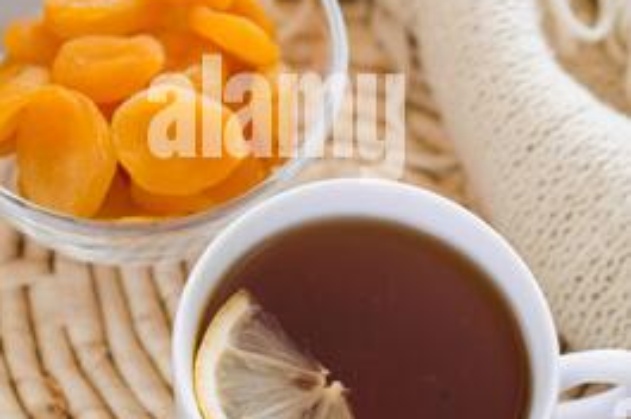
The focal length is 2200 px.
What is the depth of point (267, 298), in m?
0.560
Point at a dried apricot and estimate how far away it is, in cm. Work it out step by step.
Position in the image: (203, 198)
Opposite edges: (141, 208), (267, 172)
Span in pixels = sqrt((267 - 141)^2 + (208 - 172)^2) = 131 px
True span: about 3.5 cm
Depth = focal length * true span / span in pixels = 2200 * 3.5 / 131 = 58.8 cm
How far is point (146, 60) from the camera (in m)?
0.587
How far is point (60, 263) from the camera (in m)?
0.612
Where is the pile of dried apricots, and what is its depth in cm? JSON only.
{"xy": [122, 91], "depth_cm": 58.6}
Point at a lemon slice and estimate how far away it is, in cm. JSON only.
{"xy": [286, 417], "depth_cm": 53.8}
